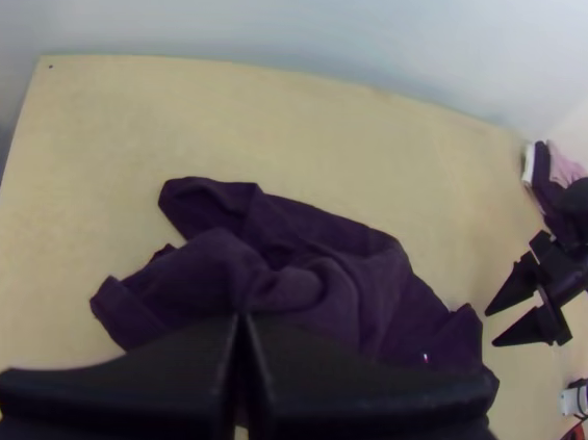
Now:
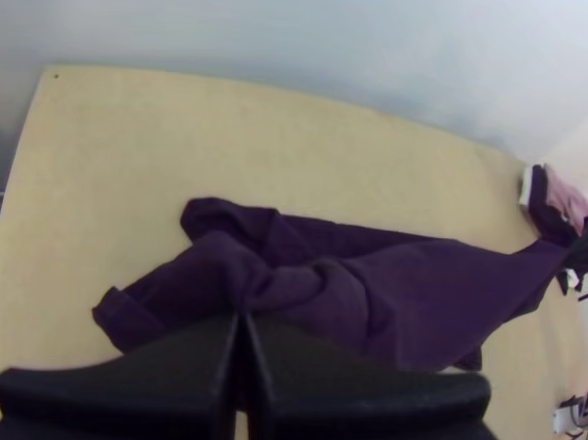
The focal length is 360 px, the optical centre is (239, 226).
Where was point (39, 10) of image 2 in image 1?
[29, 4]
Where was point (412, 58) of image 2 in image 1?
[407, 36]
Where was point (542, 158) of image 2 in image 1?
[545, 135]
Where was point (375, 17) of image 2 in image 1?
out of view
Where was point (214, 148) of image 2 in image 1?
[208, 130]
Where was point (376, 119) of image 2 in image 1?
[373, 97]
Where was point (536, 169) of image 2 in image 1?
[539, 146]
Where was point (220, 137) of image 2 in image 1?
[213, 120]
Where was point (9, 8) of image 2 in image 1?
[1, 4]
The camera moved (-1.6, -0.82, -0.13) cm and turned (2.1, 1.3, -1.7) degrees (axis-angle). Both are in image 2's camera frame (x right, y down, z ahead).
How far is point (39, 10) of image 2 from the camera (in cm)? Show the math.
In image 1: (29, 4)
Lens distortion: too large to triangulate
Estimated depth ≈ 38.4 cm
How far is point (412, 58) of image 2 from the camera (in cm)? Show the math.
In image 1: (407, 36)
Lens distortion: too large to triangulate
Estimated depth ≈ 56.6 cm
